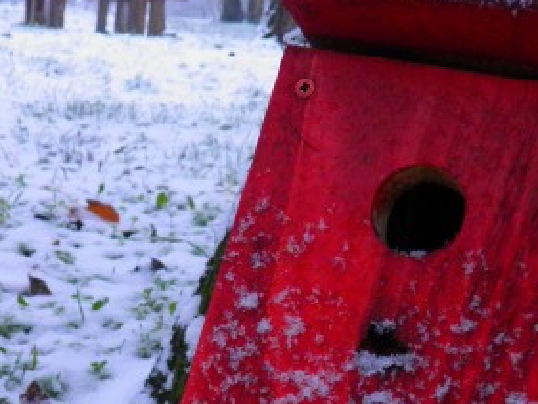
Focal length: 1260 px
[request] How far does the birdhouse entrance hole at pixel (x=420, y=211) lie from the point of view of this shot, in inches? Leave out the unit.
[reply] 18.5
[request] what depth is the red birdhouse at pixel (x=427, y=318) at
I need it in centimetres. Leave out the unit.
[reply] 39.8
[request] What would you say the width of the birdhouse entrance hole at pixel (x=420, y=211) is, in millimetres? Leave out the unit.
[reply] 32
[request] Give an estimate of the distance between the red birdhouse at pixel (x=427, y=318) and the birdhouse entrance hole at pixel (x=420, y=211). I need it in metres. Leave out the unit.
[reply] 0.083
